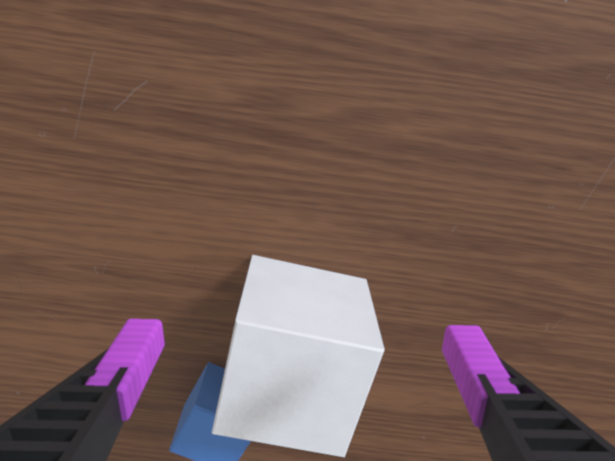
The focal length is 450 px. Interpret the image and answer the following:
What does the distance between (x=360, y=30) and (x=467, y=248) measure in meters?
0.114

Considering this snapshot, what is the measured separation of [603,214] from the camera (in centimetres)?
21.6

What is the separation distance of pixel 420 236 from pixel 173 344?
143 millimetres

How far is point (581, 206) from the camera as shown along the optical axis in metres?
0.214

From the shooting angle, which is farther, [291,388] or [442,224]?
[442,224]

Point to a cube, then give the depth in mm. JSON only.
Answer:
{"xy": [299, 358], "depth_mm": 175}

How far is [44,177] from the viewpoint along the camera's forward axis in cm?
20.8

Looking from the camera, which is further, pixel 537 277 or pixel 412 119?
pixel 537 277

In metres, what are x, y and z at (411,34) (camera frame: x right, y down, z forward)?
(0.043, -0.081, 0.185)

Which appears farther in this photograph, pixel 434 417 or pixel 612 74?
pixel 434 417

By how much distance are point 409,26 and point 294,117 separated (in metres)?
0.060

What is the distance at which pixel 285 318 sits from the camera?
0.178 m

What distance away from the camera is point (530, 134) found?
0.659 feet

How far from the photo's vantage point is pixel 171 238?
22.0 cm

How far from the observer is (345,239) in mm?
220

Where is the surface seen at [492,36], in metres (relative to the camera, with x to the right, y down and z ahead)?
(0.076, -0.080, 0.186)

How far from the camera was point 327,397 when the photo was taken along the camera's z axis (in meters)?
0.183

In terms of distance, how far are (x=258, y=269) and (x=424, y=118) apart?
0.333 feet
